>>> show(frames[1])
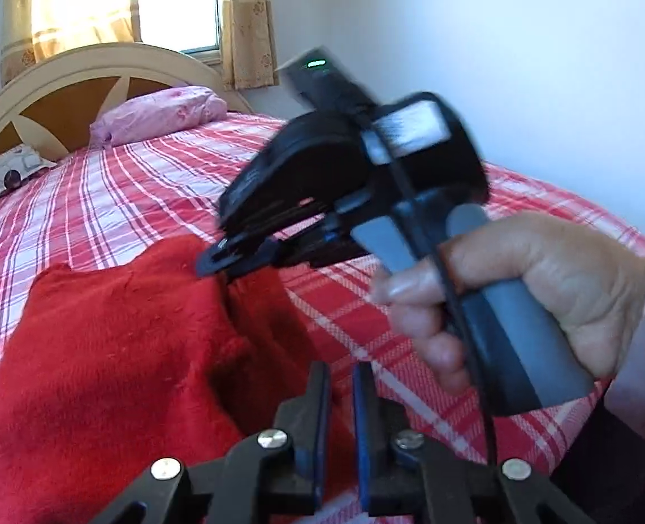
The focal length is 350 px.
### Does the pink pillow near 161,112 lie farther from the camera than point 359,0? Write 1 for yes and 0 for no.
0

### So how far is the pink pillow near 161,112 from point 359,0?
~1284 millimetres

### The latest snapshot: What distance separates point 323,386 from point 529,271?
Best guess: 91 millimetres.

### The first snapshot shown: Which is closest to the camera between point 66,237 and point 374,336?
The nearer one is point 374,336.

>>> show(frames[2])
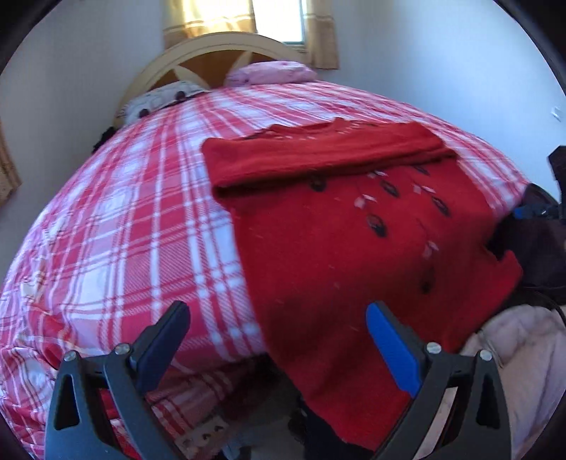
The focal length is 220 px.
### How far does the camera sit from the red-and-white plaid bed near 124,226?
It's about 213 millimetres away.

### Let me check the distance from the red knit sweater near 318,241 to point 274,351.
Estimated: 89 millimetres.

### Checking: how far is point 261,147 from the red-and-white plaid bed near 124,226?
approx 197 millimetres

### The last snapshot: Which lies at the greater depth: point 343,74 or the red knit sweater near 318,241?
Point 343,74 is the farther one.

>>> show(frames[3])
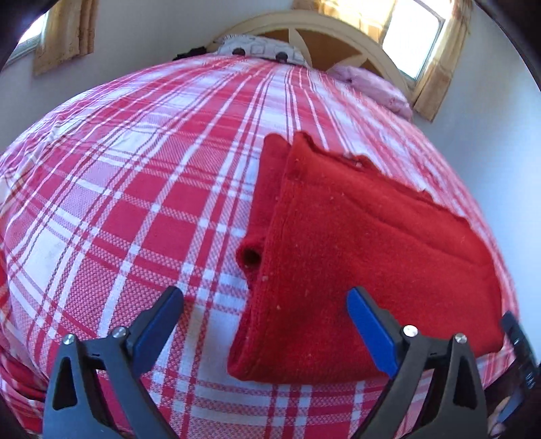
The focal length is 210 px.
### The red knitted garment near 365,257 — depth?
I'd estimate 130 millimetres.

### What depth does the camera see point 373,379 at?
It's about 100 millimetres away.

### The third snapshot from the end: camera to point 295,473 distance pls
It's roughly 67 millimetres from the lens.

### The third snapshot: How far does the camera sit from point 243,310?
Point 243,310 sits about 116 millimetres away.

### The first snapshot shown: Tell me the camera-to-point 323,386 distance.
It's 100 millimetres away.

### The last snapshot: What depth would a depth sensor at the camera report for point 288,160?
Roughly 166 millimetres from the viewpoint.

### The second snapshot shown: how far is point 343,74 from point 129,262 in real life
Roughly 2327 millimetres.

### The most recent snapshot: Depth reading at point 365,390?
96 millimetres.

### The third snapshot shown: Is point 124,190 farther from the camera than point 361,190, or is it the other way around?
Point 361,190, by depth.

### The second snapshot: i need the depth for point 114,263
Roughly 173 millimetres.

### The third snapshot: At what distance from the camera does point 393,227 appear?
162 millimetres or so.

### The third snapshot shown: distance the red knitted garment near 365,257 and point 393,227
62 millimetres

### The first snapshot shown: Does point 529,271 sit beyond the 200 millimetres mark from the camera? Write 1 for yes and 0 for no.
0

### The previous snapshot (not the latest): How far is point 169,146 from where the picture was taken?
The depth is 401 millimetres.

